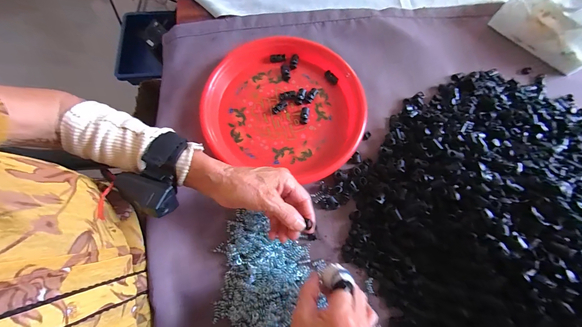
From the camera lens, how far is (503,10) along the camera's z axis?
0.451 meters

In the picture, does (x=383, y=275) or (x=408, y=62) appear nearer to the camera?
(x=383, y=275)

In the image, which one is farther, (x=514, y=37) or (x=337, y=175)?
(x=514, y=37)

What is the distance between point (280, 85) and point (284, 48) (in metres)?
0.070

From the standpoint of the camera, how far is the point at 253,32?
18.30 inches

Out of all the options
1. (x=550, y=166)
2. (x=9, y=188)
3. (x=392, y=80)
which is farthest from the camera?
(x=392, y=80)

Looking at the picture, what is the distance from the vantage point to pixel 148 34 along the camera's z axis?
0.787m

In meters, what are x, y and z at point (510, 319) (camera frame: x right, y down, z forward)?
(0.246, 0.175, 0.277)

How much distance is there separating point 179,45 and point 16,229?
1.237 ft

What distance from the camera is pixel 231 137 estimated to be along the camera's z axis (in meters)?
0.404

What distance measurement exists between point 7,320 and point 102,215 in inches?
4.64

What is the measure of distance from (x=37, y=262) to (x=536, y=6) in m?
0.749

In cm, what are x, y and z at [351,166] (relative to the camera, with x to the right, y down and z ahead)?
(9.6, 0.5, 39.2)

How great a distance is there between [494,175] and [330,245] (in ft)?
0.758

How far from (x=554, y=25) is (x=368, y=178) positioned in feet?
1.402

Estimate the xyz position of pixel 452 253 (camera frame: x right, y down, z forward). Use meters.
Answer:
(0.199, 0.110, 0.305)

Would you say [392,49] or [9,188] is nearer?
[9,188]

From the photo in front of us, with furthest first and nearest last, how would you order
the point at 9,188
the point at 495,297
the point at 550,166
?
the point at 550,166 → the point at 495,297 → the point at 9,188

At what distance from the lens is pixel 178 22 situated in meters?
0.470

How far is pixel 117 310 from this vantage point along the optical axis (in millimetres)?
239

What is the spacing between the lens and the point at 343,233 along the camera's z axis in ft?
1.201

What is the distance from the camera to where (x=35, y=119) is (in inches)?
9.79

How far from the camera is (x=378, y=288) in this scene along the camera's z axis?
0.341m
